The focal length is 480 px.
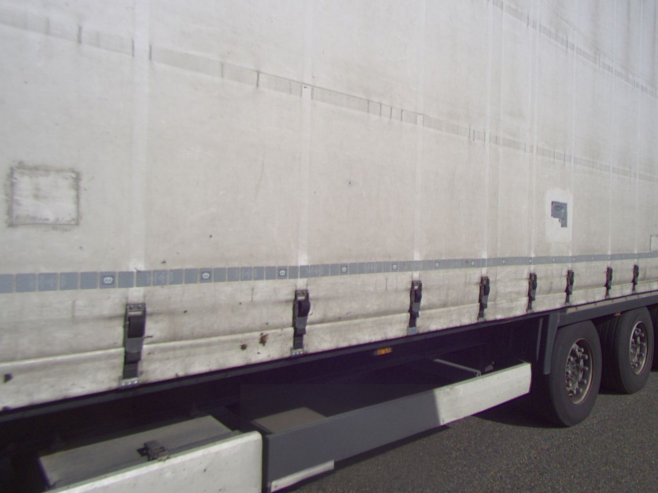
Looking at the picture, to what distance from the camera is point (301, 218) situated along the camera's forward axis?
6.23 ft

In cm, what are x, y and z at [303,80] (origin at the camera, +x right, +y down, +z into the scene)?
(-11, -68, 203)

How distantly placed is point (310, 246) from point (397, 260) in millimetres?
569

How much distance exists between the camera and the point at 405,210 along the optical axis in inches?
94.7

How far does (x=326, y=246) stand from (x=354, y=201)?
274 mm

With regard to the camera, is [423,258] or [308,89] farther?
[423,258]

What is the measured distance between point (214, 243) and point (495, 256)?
1777mm

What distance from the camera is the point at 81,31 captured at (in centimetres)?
150

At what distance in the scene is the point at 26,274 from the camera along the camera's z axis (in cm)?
155

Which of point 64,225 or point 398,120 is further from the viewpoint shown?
point 398,120

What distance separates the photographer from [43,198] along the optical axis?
150 cm

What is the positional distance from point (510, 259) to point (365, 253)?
1255 mm

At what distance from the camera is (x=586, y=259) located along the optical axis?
3.81m

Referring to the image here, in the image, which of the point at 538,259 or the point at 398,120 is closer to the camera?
the point at 398,120

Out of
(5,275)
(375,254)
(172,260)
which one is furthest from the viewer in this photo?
(375,254)

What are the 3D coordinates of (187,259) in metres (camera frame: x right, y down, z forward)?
(-0.48, 0.04, 1.68)

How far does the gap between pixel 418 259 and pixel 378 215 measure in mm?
483

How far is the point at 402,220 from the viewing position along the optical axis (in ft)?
7.87

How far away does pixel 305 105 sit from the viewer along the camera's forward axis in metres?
1.92

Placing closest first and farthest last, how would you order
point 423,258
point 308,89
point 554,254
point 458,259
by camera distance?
1. point 308,89
2. point 423,258
3. point 458,259
4. point 554,254

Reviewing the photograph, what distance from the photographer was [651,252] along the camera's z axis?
4597 mm

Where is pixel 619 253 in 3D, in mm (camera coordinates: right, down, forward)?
(2547, 58, 4033)

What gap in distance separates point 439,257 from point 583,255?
1817 mm
